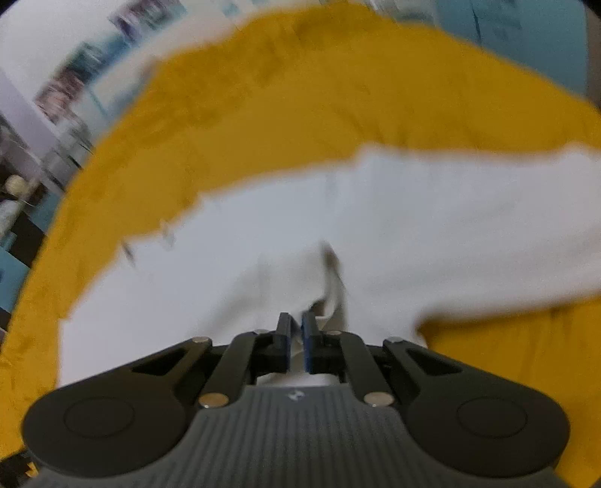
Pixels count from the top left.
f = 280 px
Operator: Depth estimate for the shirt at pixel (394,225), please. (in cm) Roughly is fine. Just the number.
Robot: 22
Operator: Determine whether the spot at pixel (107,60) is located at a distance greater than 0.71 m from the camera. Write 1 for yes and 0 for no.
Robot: 1
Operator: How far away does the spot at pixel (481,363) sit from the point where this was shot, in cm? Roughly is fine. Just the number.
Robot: 13
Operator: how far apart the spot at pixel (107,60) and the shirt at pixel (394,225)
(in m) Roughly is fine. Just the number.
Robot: 2.02
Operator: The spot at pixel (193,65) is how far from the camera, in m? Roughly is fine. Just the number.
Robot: 0.99
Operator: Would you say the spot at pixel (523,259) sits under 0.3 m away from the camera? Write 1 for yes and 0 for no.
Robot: 1
